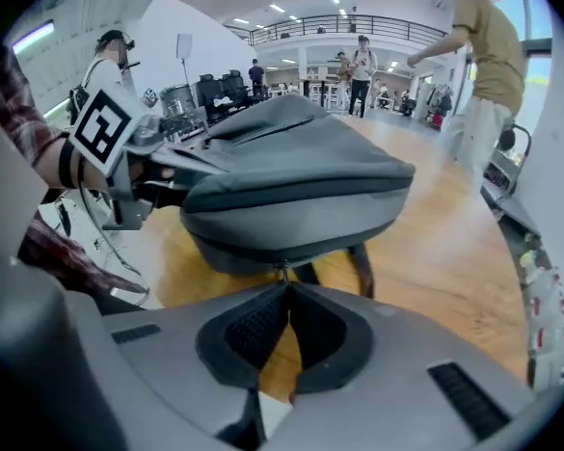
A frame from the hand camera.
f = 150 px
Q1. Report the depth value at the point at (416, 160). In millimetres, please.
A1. 308 millimetres

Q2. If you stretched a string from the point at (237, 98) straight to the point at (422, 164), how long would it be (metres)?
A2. 3.518 metres

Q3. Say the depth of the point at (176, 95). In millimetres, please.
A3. 1710 millimetres

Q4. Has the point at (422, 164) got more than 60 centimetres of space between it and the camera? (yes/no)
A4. no

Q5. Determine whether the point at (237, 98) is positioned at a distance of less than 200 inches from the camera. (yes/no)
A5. yes

